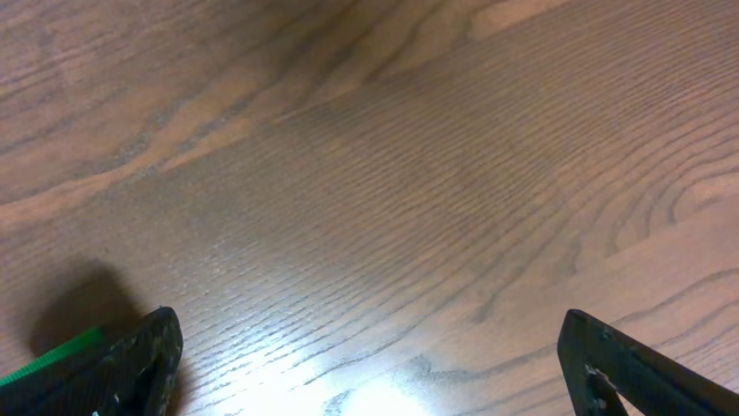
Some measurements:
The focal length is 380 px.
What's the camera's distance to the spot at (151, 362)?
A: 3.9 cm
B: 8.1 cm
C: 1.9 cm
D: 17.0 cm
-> B
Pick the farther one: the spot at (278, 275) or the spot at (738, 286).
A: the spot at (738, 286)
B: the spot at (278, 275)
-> A
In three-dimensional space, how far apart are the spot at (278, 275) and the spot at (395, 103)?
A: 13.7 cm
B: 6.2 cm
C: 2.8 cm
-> A
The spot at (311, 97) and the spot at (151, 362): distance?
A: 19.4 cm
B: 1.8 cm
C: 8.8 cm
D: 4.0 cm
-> A
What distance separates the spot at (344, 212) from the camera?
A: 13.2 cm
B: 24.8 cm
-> B
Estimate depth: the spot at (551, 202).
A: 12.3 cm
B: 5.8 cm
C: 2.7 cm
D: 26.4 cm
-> D
